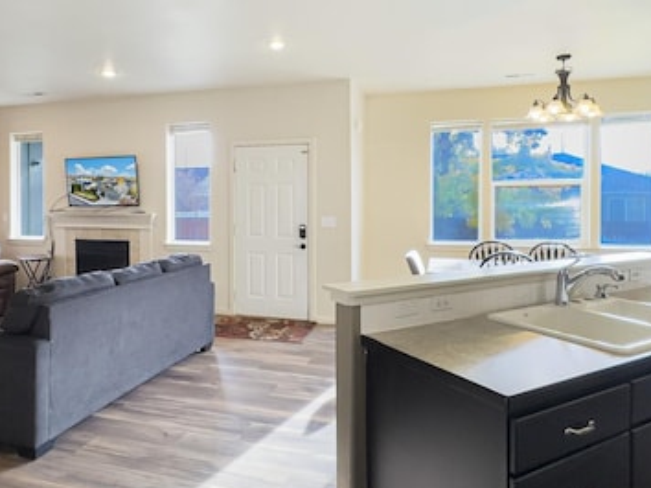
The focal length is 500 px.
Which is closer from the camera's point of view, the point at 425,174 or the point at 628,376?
the point at 628,376

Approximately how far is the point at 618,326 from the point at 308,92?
409 cm

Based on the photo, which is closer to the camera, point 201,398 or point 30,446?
point 30,446

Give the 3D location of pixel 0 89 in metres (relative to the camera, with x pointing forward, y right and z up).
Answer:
(5.43, -3.77, 1.80)

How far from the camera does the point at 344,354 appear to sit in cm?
180

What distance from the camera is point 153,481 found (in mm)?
2453

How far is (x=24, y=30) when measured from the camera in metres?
3.55

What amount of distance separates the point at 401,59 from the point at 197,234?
3142 mm

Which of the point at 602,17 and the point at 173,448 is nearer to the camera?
the point at 173,448

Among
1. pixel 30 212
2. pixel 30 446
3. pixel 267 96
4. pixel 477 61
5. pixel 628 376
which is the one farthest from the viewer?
pixel 30 212

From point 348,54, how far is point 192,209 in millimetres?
2792

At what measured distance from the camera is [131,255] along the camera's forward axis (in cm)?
615

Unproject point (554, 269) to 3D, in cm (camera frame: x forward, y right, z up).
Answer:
(230, 100, -10)

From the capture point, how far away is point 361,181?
607 centimetres

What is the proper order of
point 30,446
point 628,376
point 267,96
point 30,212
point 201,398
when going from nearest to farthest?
point 628,376
point 30,446
point 201,398
point 267,96
point 30,212

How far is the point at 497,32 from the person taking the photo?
3.83 m

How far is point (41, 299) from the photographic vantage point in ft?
8.58

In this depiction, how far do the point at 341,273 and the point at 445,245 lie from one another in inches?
55.0

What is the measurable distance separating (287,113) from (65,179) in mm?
3171

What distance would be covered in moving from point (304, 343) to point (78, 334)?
7.64ft

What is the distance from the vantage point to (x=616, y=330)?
2.15 meters

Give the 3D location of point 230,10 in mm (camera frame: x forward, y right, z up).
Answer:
(3236, -648, 1589)

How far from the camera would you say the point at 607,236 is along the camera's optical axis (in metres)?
5.74
